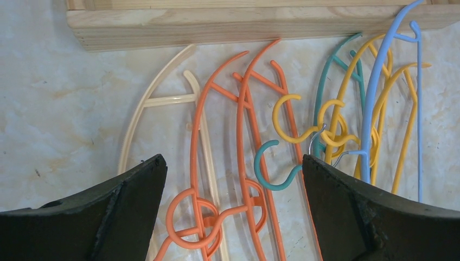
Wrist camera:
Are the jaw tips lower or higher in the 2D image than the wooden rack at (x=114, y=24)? lower
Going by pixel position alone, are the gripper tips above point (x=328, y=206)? yes
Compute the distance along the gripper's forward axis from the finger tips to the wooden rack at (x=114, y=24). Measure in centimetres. 13.2 cm
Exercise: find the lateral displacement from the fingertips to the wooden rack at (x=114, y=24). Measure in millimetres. left 111 mm
